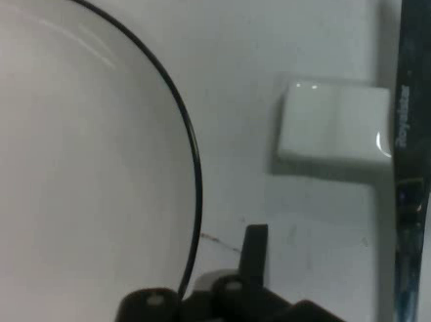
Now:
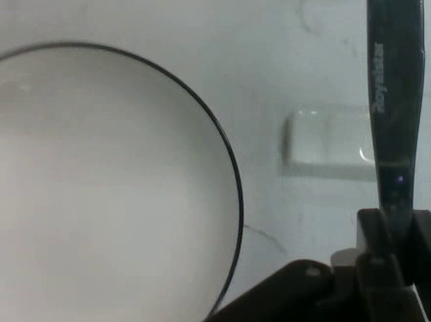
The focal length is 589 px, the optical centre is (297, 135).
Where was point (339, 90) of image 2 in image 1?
[357, 61]
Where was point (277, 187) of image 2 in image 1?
[262, 188]
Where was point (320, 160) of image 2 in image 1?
[321, 151]
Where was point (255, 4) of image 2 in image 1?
out of view
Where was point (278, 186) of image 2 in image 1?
[264, 187]
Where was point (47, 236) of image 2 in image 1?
out of view
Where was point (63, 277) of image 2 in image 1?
out of view
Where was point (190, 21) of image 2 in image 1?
out of view
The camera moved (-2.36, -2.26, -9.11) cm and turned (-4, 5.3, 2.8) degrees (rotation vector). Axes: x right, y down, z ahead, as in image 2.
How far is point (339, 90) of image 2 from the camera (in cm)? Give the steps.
In image 1: (357, 61)
Lens distortion: small
Corrected for the turn = (357, 61) rotated by (4, -5.3, -2.8) degrees = (298, 18)
Disparity in y = 18 − 90 = -72 px
Pixels from centre = 18 − 135 = -117 px
Depth = (focal length × move down − pixels from centre × move ahead) / disparity = (589 × (-2.26) − (-117) × (-9.11)) / (-72) = (-1331.14 − 1065.87) / (-72) = -2397.01 / (-72) = 33.3 cm
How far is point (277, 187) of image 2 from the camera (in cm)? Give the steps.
In image 1: (262, 188)
Lens distortion: small
Corrected for the turn = (262, 188) rotated by (4, -5.3, -2.8) degrees = (209, 150)
Disparity in x = 209 − 277 = -68 px
Pixels from centre = 209 − 297 = -88 px
Depth = (focal length × move right − pixels from centre × move ahead) / disparity = (589 × (-2.36) − (-88) × (-9.11)) / (-68) = (-1390.04 − 801.68) / (-68) = -2191.72 / (-68) = 32.2 cm
